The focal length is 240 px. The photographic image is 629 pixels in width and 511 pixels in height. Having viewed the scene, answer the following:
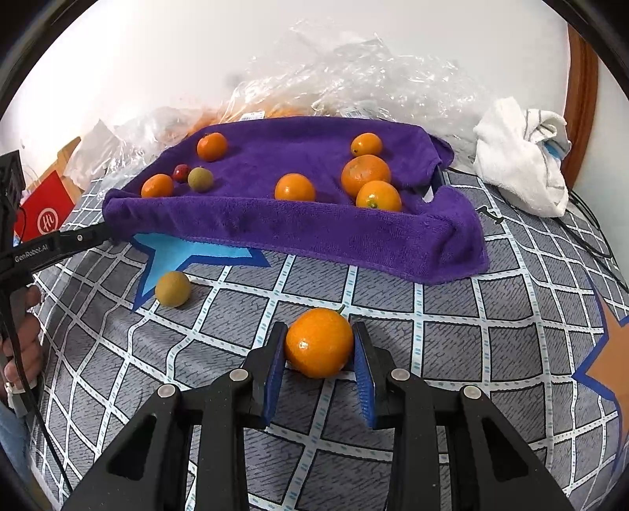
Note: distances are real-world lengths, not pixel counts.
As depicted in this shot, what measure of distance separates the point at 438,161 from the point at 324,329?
0.179 meters

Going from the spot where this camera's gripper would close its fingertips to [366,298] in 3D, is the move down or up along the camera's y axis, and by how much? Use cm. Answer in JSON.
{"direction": "up", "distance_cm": 1.9}

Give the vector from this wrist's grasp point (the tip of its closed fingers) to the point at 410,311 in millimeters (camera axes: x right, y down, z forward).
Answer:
(50, -12, 0)

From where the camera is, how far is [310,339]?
0.327 ft

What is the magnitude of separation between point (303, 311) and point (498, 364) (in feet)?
0.385

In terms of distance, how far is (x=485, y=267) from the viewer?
142 mm

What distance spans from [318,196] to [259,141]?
0.567 ft

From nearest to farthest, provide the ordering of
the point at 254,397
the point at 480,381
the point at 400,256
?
the point at 254,397 → the point at 480,381 → the point at 400,256

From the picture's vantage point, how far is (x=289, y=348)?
0.102 meters

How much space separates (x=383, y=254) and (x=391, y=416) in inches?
3.88

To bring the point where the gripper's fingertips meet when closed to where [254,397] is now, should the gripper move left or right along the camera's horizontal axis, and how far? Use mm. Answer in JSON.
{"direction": "left", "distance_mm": 22}

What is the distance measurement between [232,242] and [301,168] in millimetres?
117

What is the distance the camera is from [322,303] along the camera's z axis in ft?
0.453

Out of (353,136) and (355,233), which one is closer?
(355,233)

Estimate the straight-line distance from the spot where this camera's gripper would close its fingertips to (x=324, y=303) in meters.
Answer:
0.018

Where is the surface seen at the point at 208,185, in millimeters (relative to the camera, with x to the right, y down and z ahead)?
(-115, -85, 222)

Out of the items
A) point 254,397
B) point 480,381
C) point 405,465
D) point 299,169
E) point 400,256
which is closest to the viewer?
point 405,465

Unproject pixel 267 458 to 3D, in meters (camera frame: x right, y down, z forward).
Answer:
(-0.023, 0.085, 0.082)

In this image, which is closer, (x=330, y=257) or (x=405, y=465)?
(x=405, y=465)

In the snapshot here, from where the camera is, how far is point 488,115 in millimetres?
220

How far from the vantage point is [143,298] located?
0.476 ft

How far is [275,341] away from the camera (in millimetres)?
99

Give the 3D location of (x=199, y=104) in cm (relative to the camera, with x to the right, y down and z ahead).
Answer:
(-27.4, -37.3, 41.0)

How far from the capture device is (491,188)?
21.1 centimetres

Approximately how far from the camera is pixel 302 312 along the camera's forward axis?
13.5 cm

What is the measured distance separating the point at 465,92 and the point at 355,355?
410mm

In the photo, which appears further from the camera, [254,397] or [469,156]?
[469,156]
